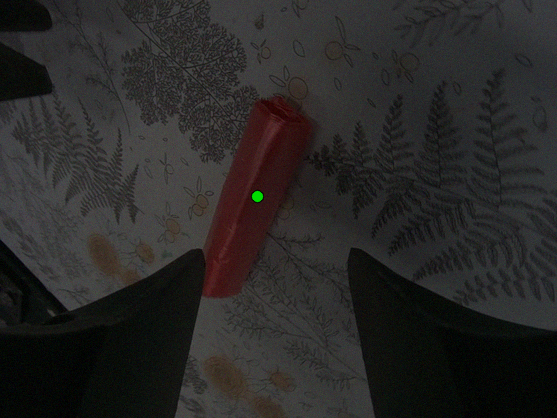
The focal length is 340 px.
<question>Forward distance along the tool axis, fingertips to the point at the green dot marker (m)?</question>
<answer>0.032</answer>
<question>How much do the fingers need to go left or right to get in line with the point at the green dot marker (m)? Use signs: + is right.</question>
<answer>-0.009</answer>
